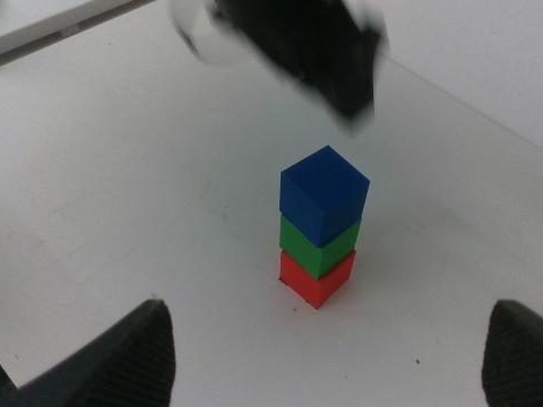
What's the approach distance from the fingertips to the small matte bright-red cube @ 316,289, in millimetres?

314 mm

how much further does the gripper need to advance to be level with the green cube @ 318,259
(in millimetres)

288 mm

Looking down the gripper's axis, how far ahead of the tips is the blue cube @ 322,190, in millimetres?

269 mm

